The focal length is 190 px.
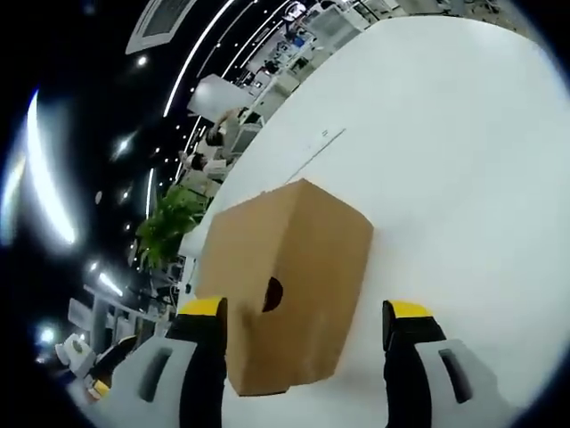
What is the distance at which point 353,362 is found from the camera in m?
0.144

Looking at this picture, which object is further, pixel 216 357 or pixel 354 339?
pixel 354 339

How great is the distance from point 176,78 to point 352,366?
15.939ft

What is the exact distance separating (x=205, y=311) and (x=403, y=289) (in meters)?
0.178

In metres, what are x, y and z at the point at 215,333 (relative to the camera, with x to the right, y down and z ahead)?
(-0.038, 0.055, 0.070)

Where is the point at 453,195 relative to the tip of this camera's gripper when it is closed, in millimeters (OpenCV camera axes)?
(161, -79, 26)

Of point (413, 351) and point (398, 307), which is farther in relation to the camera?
point (398, 307)

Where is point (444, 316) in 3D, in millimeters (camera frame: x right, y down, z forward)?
(138, 93, 117)

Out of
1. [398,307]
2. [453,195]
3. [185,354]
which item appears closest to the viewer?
[185,354]

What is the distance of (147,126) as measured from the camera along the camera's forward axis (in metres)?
3.070

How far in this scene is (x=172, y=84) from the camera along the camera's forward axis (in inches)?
105.62

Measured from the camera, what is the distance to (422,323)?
6.8cm

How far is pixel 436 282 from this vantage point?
0.458 feet

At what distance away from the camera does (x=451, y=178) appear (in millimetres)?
159

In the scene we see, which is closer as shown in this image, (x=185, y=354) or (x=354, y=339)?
(x=185, y=354)

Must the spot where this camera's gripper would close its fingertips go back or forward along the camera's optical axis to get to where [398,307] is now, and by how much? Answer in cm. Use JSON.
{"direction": "back", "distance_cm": 4.1}

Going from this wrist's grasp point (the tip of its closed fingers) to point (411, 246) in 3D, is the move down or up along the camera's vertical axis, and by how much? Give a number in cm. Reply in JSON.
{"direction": "up", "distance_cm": 2.4}

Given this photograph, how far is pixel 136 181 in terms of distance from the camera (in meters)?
3.622

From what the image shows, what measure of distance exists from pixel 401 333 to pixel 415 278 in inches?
4.69

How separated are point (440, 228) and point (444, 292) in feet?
0.222

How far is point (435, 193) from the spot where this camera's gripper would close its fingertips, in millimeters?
175

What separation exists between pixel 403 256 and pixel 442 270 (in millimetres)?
49

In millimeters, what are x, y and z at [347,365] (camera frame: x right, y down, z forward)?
(52, 153, 145)

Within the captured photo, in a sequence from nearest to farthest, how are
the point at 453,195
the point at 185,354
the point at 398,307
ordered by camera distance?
the point at 185,354 → the point at 398,307 → the point at 453,195

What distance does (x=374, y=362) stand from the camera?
13.2 centimetres

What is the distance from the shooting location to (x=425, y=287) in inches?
5.75

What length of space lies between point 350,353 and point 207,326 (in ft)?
0.511
